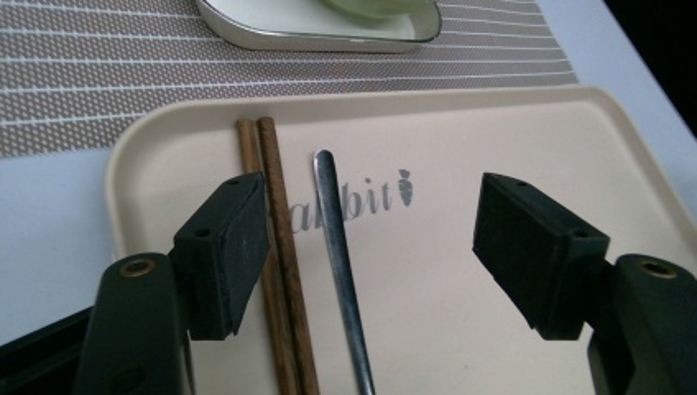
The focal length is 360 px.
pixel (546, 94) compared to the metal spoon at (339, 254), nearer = metal spoon at (339, 254)
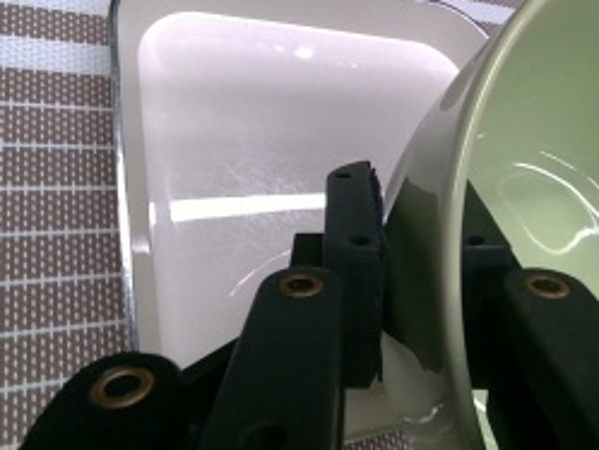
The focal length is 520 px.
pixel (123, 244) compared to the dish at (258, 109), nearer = pixel (123, 244)
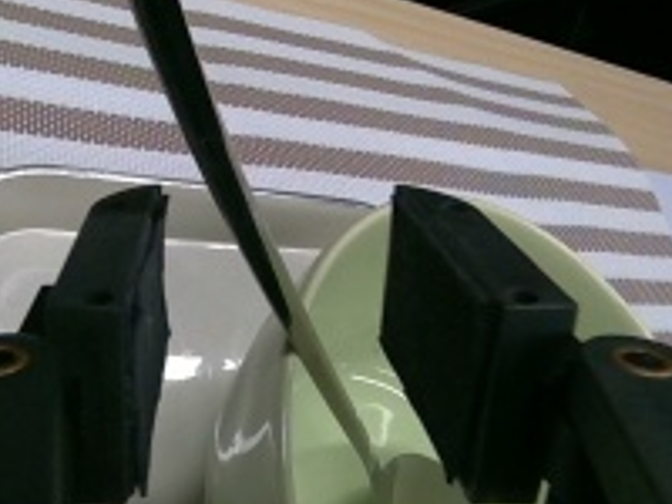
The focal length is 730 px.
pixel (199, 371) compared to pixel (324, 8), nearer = pixel (199, 371)
